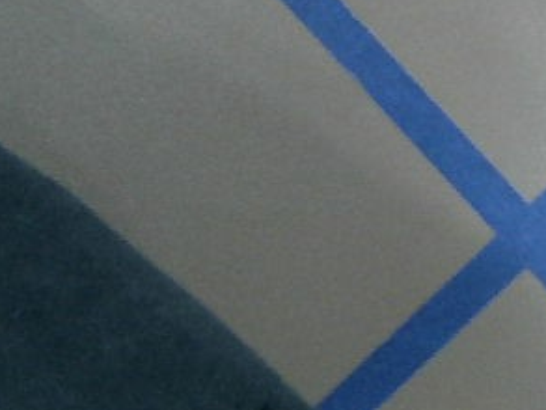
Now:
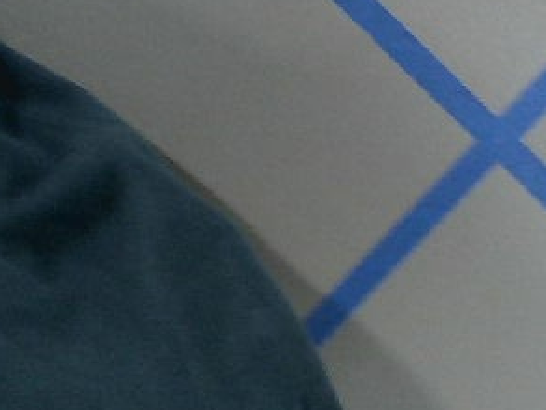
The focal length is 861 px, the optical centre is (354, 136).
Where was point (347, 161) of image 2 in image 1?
[316, 252]
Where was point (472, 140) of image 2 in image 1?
[492, 235]
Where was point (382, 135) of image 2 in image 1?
[368, 218]
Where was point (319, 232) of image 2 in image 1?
[270, 351]
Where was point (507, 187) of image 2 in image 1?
[538, 302]
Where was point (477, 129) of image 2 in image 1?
[500, 220]
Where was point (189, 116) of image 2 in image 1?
[99, 176]
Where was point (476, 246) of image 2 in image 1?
[490, 386]
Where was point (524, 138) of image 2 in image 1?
out of view
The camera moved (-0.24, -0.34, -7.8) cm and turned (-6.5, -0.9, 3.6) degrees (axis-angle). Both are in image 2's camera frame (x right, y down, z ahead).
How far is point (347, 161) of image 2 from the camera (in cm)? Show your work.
In image 1: (316, 252)
Lens distortion: small
Without the rotation = (316, 252) rotated by (6.5, 0.9, -3.6) degrees = (334, 155)
Disparity in x = 334 − 347 = -13 px
Pixels from centre = 334 − 354 = -20 px
Depth = (focal length × move right − pixels from centre × move ahead) ÷ disparity = (861 × (-0.24) − (-20) × (-7.8)) ÷ (-13) = (-206.64 − 156) ÷ (-13) = -362.64 ÷ (-13) = 27.9 cm
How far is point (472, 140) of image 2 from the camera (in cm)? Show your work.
In image 1: (492, 235)
Lens distortion: small
Without the rotation = (492, 235) rotated by (6.5, 0.9, -3.6) degrees = (508, 128)
Disparity in x = 508 − 472 = 36 px
Pixels from centre = 508 − 354 = 154 px
Depth = (focal length × move right − pixels from centre × move ahead) ÷ disparity = (861 × (-0.24) − 154 × (-7.8)) ÷ 36 = (-206.64 − (-1201.2)) ÷ 36 = 994.56 ÷ 36 = 27.6 cm
